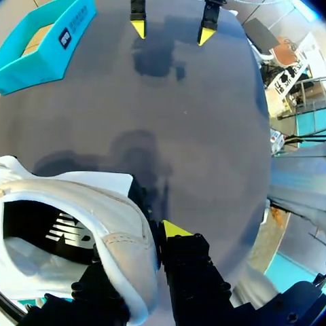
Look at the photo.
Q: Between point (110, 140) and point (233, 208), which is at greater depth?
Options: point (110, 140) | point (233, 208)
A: point (233, 208)
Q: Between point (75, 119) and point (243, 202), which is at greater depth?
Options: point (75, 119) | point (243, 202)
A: point (243, 202)
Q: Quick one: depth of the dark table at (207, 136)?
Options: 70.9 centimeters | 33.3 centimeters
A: 33.3 centimeters
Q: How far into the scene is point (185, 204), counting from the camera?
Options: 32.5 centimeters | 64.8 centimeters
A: 32.5 centimeters
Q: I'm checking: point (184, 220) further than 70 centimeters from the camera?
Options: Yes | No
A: No
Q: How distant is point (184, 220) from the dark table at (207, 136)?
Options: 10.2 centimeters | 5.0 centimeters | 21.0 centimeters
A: 21.0 centimeters
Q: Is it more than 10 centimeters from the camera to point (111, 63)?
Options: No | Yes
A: Yes
